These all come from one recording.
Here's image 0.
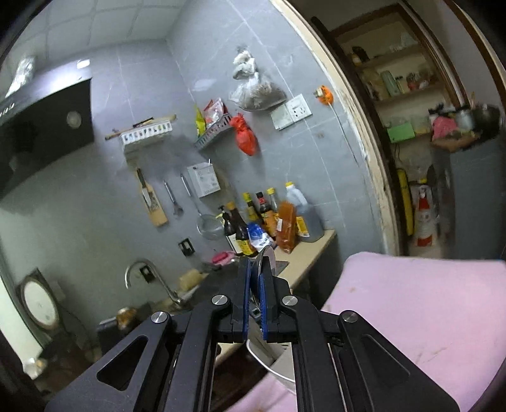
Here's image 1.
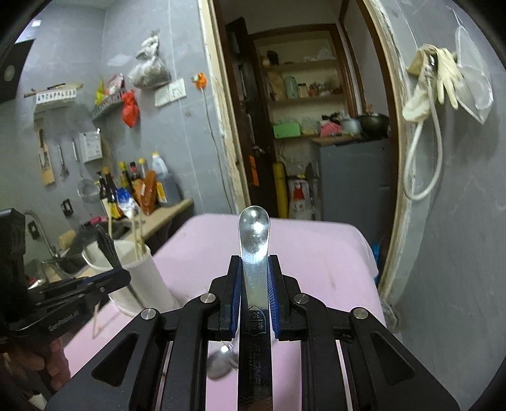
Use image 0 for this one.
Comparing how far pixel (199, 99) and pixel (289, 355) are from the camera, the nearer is pixel (289, 355).
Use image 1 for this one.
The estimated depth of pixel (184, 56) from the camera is six hundred four millimetres.
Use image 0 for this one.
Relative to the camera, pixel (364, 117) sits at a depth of five hundred thirty-six millimetres.
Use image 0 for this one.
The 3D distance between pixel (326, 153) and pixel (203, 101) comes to seven hundred thirty-seven millimetres.
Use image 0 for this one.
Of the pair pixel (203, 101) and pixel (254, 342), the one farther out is pixel (203, 101).
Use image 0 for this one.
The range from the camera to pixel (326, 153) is six hundred sixty-one millimetres.
